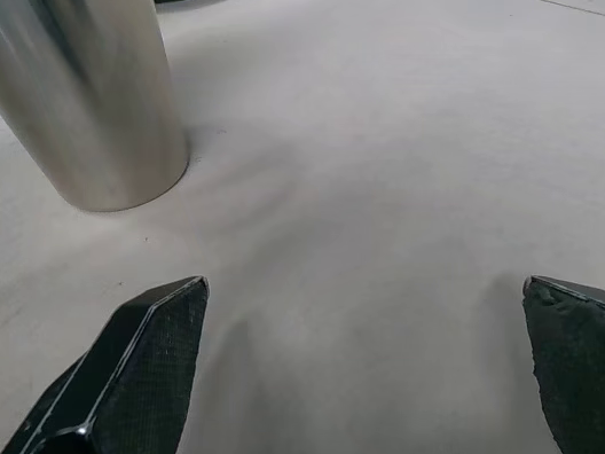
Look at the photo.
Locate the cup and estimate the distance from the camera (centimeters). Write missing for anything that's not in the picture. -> 75,85, 13 centimetres
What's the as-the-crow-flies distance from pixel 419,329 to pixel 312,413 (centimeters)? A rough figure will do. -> 3 centimetres.
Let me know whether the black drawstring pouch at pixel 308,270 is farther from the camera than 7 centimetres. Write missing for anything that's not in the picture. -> missing
